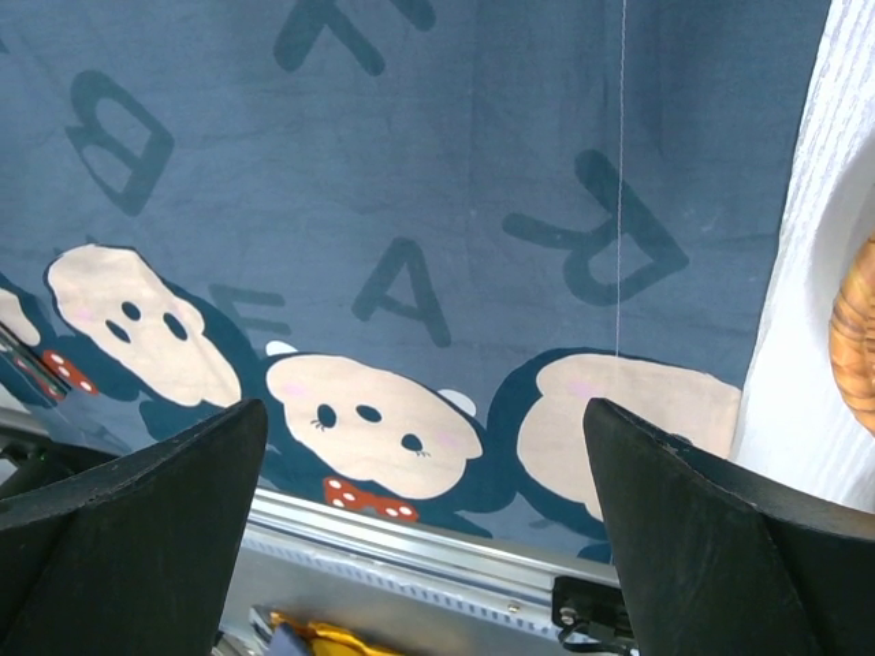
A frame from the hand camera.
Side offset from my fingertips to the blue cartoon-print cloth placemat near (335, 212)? left: 3.9 cm
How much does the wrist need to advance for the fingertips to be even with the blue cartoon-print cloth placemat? approx. 10.4 cm
